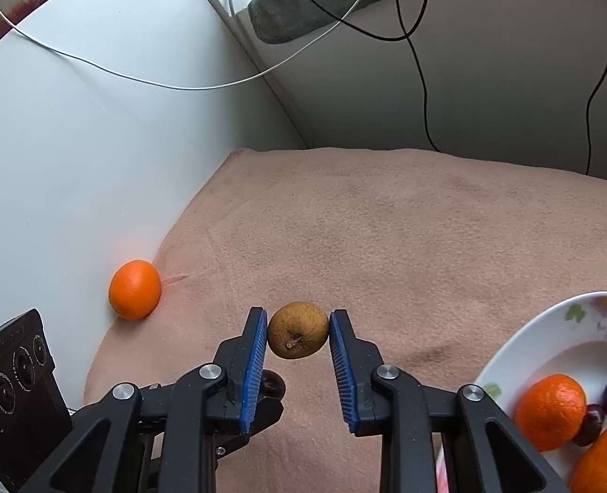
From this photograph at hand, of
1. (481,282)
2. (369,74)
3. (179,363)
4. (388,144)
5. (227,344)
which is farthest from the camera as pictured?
(388,144)

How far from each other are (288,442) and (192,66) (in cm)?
45.9

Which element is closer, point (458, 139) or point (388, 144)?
point (458, 139)

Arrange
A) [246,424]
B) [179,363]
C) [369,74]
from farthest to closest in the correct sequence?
1. [369,74]
2. [179,363]
3. [246,424]

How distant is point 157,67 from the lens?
298 millimetres

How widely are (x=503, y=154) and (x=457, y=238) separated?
23.5 cm

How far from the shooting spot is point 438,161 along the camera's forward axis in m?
0.236

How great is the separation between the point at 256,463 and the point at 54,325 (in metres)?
0.300

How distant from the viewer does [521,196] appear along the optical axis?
0.178 m

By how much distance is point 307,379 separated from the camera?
18.6 cm

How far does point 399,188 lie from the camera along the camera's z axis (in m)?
0.239

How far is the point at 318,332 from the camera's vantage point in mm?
116

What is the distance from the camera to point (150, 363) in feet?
0.854

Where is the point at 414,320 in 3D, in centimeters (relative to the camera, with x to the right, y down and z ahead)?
(7.3, 4.9, 17.6)

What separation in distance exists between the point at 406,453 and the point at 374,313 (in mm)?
147

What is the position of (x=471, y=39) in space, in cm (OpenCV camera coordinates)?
(18.8, -22.7, 21.5)

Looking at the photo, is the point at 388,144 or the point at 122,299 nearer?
the point at 122,299

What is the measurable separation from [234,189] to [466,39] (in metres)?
0.348

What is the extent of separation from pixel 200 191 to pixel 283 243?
199mm

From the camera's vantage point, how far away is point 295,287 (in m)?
0.237

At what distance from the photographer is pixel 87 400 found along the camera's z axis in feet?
0.887

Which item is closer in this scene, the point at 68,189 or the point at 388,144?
the point at 68,189

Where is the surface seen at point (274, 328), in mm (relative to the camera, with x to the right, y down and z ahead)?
(-12, 35, 118)
